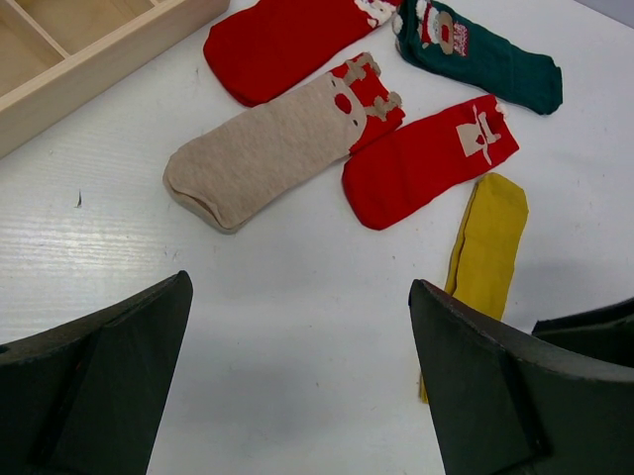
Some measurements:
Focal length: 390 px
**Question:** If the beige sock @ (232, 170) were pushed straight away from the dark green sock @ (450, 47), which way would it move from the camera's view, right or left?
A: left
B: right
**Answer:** A

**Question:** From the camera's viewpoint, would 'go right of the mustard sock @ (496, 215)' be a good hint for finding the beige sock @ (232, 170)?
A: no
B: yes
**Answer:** A

